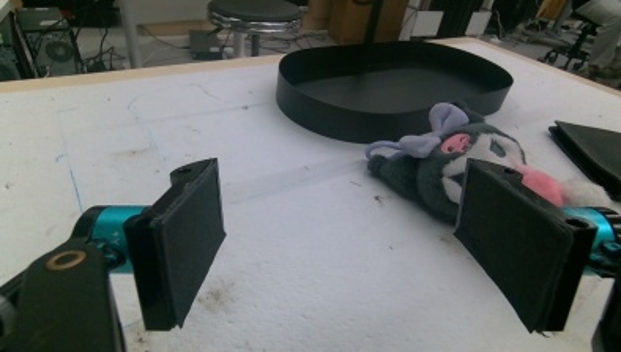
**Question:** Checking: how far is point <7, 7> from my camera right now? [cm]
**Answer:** 122

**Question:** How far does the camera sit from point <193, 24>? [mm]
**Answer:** 2213

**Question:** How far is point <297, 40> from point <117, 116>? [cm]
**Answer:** 251

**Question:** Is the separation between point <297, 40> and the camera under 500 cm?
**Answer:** Yes

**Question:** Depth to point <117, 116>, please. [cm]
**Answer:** 28

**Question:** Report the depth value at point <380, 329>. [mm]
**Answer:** 162

